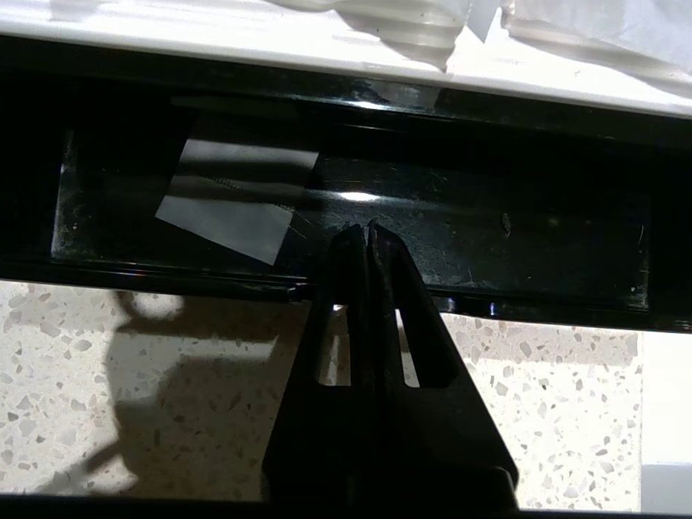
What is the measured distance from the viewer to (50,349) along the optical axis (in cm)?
15.0

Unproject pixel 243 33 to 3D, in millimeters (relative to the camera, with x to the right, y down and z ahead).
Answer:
(-22, -49, 101)

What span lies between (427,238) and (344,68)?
0.253 ft

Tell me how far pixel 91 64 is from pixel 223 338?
92 millimetres

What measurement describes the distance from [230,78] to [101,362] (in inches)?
4.17

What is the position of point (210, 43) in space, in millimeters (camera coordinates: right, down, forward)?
(-29, -46, 99)

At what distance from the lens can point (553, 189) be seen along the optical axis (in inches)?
6.71

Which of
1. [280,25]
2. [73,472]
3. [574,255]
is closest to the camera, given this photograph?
[280,25]

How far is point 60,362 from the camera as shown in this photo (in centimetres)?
15.0

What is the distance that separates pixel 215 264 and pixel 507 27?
109 mm

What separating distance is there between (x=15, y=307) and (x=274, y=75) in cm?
11.9

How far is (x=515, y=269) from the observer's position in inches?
6.64

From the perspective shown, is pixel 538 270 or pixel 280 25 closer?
pixel 280 25

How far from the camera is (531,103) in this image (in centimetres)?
10.6

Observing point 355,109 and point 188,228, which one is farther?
point 188,228

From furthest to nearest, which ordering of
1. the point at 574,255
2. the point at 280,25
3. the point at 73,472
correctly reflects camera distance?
1. the point at 574,255
2. the point at 73,472
3. the point at 280,25

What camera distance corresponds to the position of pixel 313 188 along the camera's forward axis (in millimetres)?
160

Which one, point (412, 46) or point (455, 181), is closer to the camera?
point (412, 46)

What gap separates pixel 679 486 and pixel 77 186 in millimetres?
238

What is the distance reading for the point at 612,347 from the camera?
0.576 feet

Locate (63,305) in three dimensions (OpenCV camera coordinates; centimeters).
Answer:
(-9.4, 1.5, 15.1)

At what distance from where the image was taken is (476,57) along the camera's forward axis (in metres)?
0.108

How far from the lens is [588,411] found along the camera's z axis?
172mm
